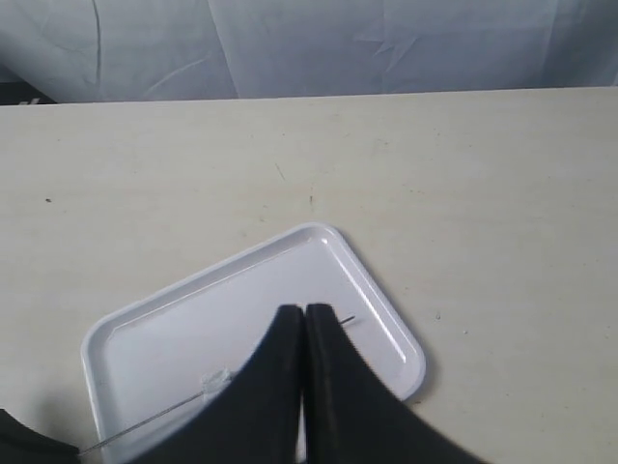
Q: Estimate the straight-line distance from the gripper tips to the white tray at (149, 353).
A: 356 mm
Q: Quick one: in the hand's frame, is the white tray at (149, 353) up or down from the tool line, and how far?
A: 199 mm down
